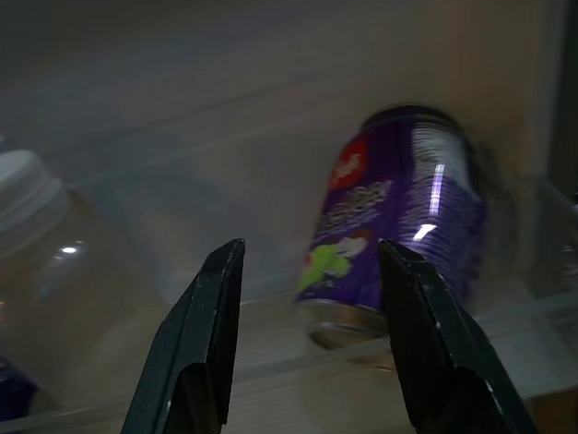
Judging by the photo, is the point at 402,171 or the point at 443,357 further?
the point at 402,171

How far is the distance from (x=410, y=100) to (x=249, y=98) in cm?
7.7

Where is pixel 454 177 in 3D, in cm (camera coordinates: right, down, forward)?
(6.5, -1.5, 14.2)

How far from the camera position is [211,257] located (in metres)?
0.089

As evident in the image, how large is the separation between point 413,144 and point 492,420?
0.115m

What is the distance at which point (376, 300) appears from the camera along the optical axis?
113mm

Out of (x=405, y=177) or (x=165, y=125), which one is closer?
(x=405, y=177)

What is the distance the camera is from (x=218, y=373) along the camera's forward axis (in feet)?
0.239

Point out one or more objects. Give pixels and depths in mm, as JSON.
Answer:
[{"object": "can", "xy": [396, 224], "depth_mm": 130}]

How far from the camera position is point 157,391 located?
0.062 m

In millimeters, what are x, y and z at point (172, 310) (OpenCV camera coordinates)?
(-24, 20, 76)

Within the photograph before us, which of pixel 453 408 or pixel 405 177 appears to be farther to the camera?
pixel 405 177

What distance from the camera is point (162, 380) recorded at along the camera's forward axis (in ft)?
0.207

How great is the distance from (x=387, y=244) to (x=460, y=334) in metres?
0.038

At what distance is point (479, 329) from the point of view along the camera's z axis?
7.1 cm

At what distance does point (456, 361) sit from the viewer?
0.063 m

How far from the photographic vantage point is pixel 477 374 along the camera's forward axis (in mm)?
61
